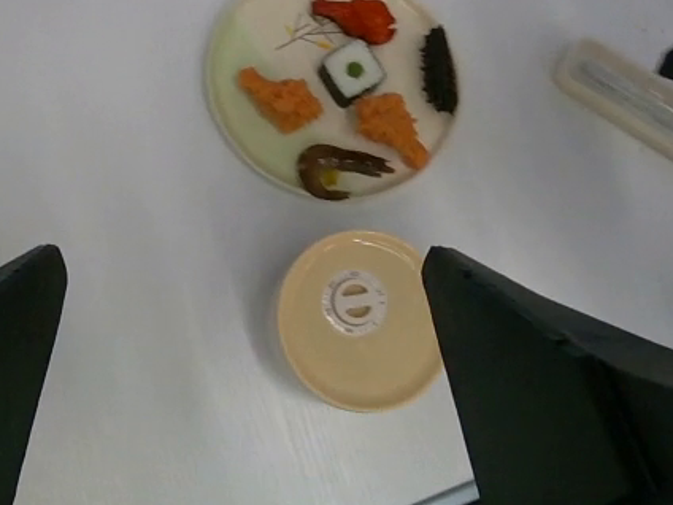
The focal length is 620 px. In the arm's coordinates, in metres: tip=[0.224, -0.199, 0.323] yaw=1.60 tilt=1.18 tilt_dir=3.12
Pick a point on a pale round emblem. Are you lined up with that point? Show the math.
Pale round emblem: pixel (354, 300)
Spot straight below the gripper: (202, 345)
Offset right in the picture ≈ 0.094 m
Offset up in the picture ≈ 0.024 m
Picture right, in the arm's axes = (cos(yaw), sin(yaw)) = (cos(1.60), sin(1.60)) = (-0.029, 1.000)
Picture up, in the arm's axes = (-sin(yaw), cos(yaw)) = (-1.000, -0.029)
Move = offset right × picture right + offset up × picture up = 0.094 × (-0.029, 1.000) + 0.024 × (-1.000, -0.029) = (-0.027, 0.093) m
Goal = tip + move = (0.224, -0.199) + (-0.027, 0.093) = (0.197, -0.106) m
Distance to move = √((-0.027)² + 0.093²) = 0.097 m
Lined up (within 0.02 m)? 0.097 ≥ 0.02, so no
